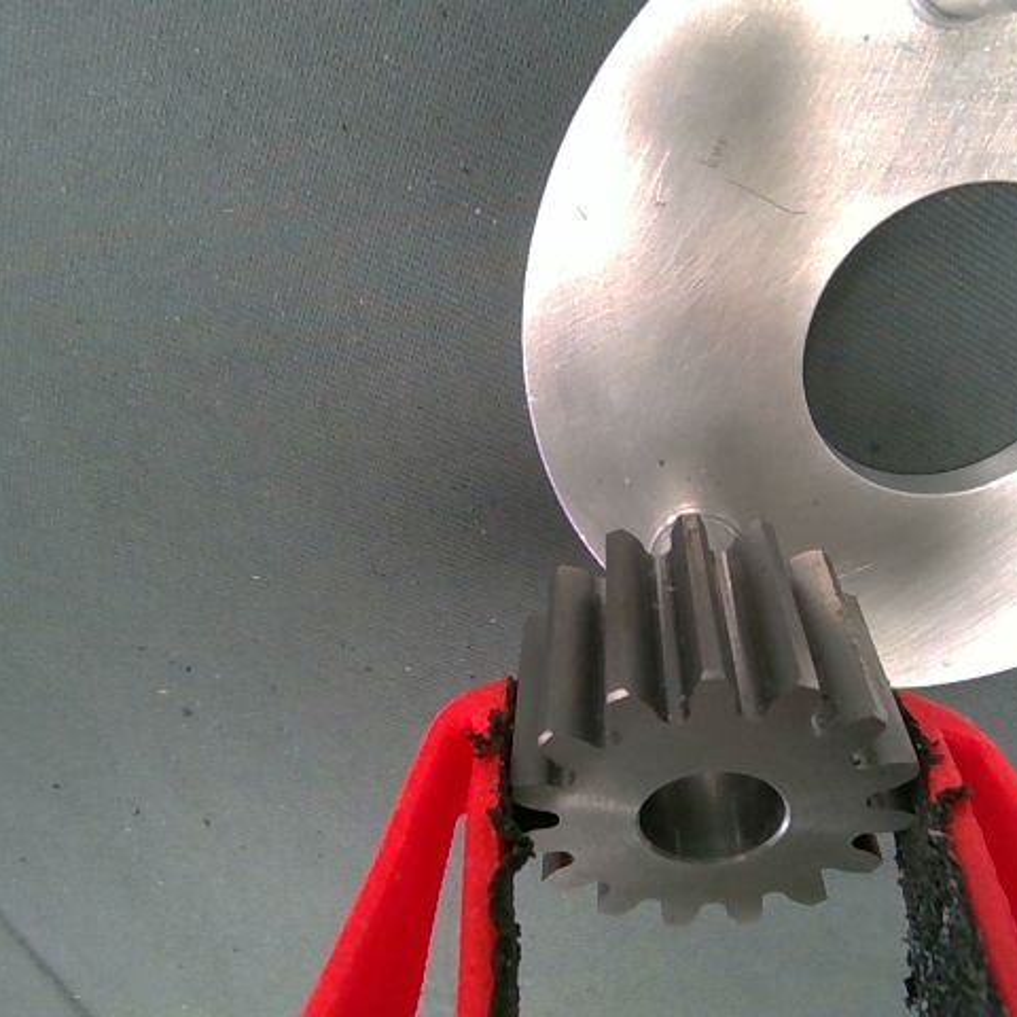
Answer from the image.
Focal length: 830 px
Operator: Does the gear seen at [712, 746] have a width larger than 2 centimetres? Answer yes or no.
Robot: yes
